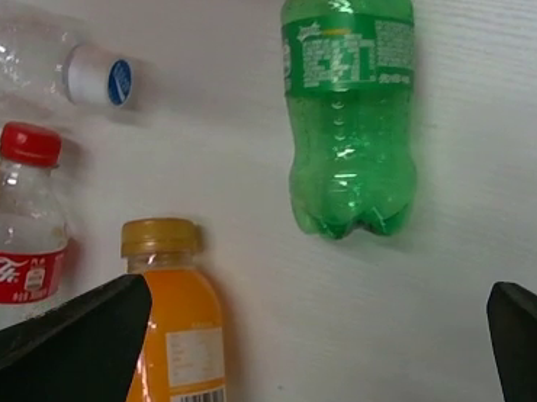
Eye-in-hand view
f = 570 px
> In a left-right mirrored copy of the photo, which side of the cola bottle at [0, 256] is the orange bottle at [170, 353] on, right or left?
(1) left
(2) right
1
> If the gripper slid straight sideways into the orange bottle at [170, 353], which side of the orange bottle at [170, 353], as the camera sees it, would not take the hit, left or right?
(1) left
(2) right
1
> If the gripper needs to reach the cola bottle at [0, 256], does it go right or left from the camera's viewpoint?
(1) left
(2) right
1
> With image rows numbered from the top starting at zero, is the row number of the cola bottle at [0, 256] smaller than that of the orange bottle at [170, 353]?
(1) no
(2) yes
2
